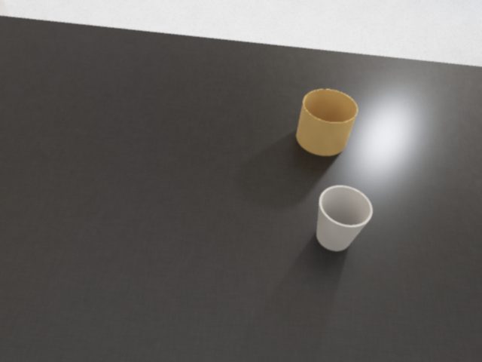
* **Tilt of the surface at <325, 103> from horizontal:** 90 degrees
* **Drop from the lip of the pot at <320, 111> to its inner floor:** 3.2 inches
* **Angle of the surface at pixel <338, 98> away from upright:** 0 degrees
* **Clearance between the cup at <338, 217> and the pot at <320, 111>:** 6.1 inches
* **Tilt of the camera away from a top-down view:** 42 degrees
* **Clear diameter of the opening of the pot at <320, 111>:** 4.1 inches
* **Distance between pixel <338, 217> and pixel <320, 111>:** 10.7 inches
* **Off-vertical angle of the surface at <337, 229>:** 8 degrees
